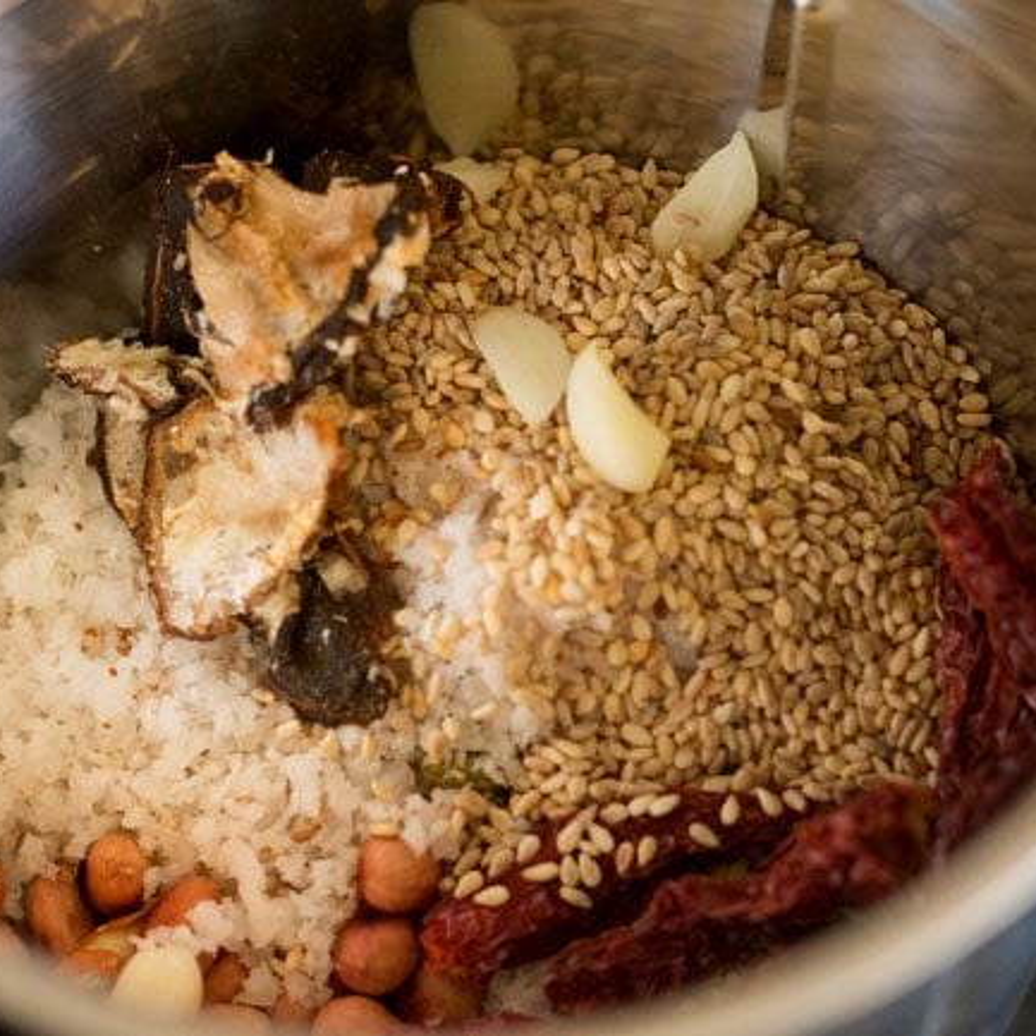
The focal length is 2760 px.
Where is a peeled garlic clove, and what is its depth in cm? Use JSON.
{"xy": [611, 427], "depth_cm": 32.2}
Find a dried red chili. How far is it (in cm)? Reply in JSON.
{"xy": [1001, 649], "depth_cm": 30.1}
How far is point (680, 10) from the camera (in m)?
0.34
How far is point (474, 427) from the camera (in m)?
0.33
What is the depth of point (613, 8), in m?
0.34
